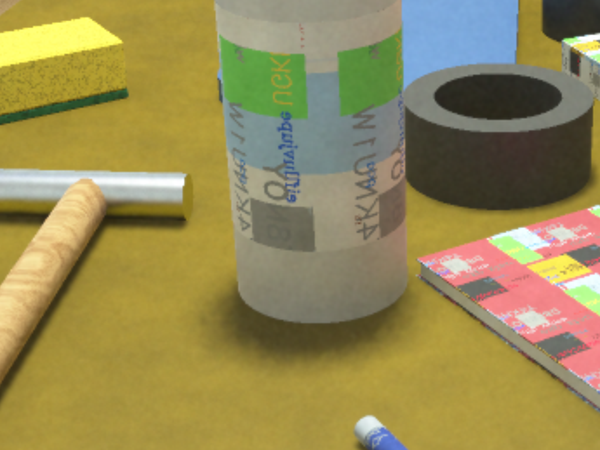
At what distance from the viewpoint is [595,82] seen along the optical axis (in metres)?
1.01

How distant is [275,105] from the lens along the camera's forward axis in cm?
71.5

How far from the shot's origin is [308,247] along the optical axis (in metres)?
0.74

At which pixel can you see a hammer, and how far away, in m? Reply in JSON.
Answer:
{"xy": [7, 320], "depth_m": 0.732}

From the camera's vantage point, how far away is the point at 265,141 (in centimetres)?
72.6

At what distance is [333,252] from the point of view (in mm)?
745

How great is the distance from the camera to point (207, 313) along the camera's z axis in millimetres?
777

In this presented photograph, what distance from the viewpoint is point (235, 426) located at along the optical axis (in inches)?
26.84

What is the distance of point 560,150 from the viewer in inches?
33.97
